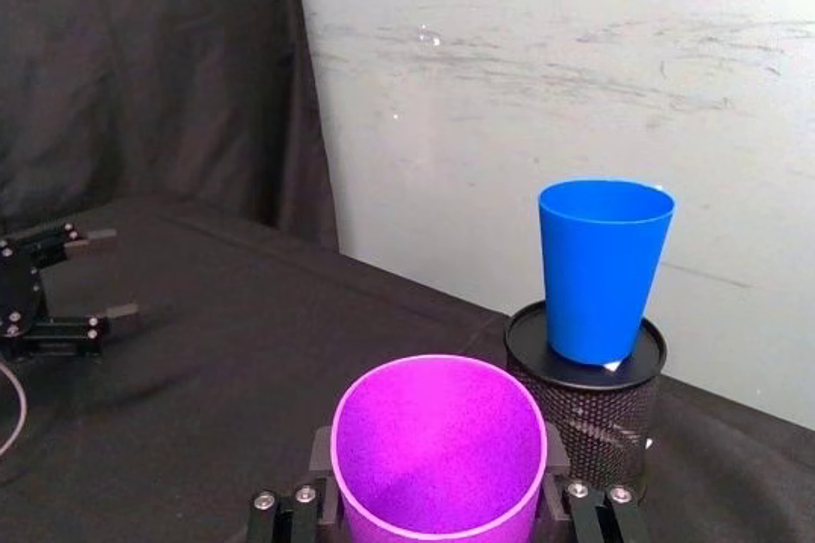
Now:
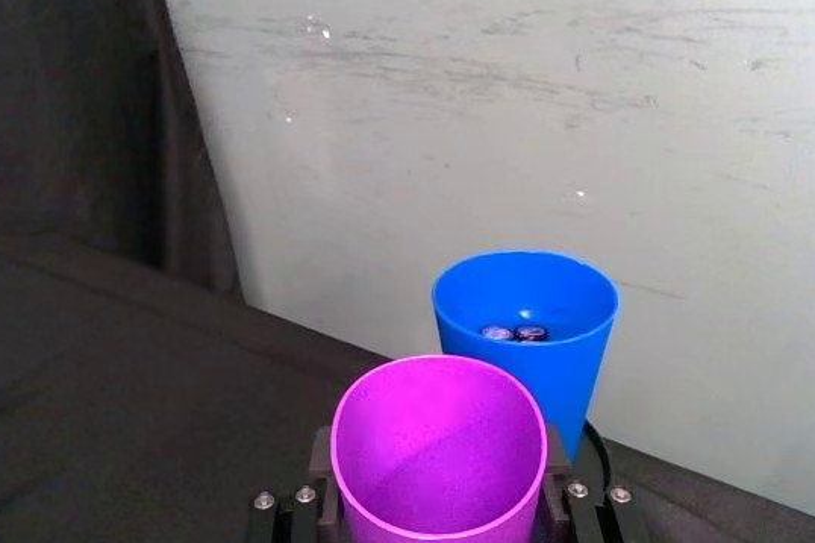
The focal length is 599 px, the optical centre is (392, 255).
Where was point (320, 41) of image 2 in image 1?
[430, 48]
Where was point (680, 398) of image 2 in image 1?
[746, 385]
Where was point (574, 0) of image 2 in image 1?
[663, 13]
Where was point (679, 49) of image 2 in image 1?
[756, 56]
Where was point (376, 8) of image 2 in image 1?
[483, 19]
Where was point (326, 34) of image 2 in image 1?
[436, 41]
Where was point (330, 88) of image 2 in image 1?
[436, 89]
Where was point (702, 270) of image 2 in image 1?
[771, 261]
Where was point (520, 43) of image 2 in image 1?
[611, 50]
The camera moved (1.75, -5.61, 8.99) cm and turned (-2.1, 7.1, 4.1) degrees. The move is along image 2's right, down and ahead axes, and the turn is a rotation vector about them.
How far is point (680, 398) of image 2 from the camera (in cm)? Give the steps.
In image 1: (746, 385)
Lens distortion: small
Without the rotation = (746, 385) rotated by (2.1, -7.1, -4.1) degrees = (657, 334)
Parallax in y = 334 - 398 = -64 px
Pixels from centre = 334 - 255 = 79 px
Depth = (focal length * move down - pixels from centre * move ahead) / parallax = (599 * (-5.61) - 79 * 8.99) / (-64) = (-3360.39 - 710.21) / (-64) = -4070.6 / (-64) = 63.6 cm
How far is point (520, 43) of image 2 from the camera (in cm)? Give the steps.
In image 1: (611, 50)
Lens distortion: small
Without the rotation = (611, 50) rotated by (2.1, -7.1, -4.1) degrees = (517, 21)
Parallax in y = 21 - 43 = -22 px
Pixels from centre = 21 - 255 = -234 px
Depth = (focal length * move down - pixels from centre * move ahead) / parallax = (599 * (-5.61) - (-234) * 8.99) / (-22) = (-3360.39 - (-2103.66)) / (-22) = -1256.73 / (-22) = 57.1 cm
